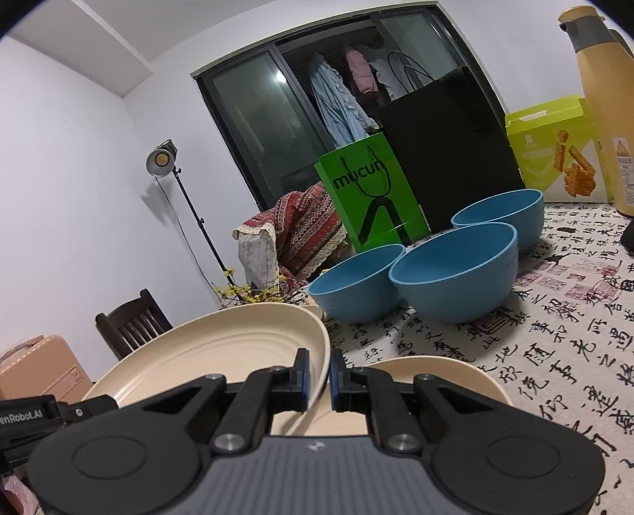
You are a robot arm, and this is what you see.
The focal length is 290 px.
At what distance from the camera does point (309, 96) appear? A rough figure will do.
Approx. 249 cm
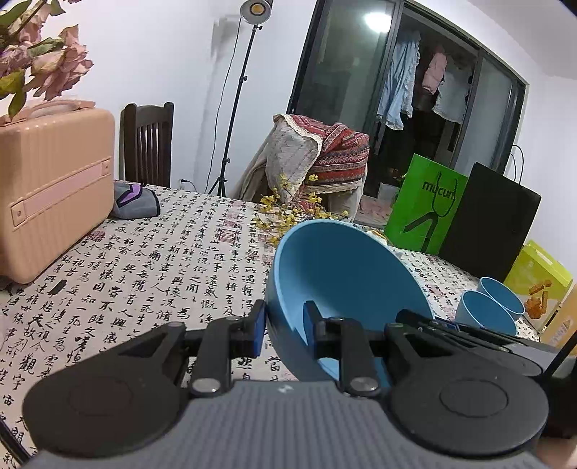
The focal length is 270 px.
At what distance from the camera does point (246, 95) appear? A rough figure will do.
Approx. 165 cm
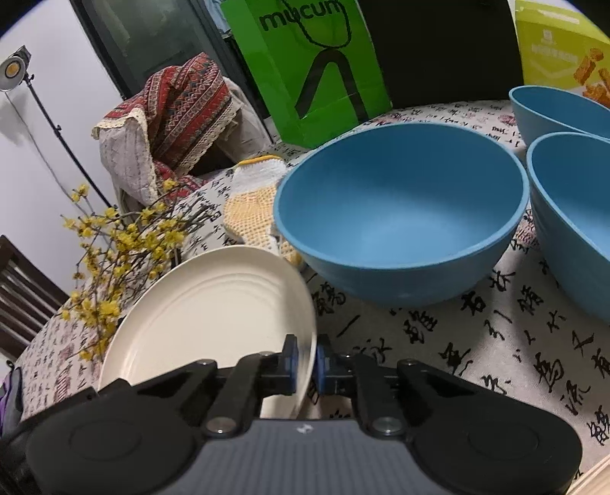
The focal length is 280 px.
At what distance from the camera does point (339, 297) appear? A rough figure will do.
Approx. 20 cm
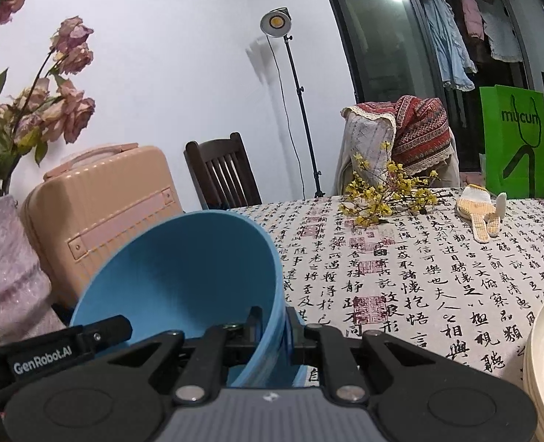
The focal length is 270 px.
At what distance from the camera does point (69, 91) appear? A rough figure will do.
Approx. 24 cm
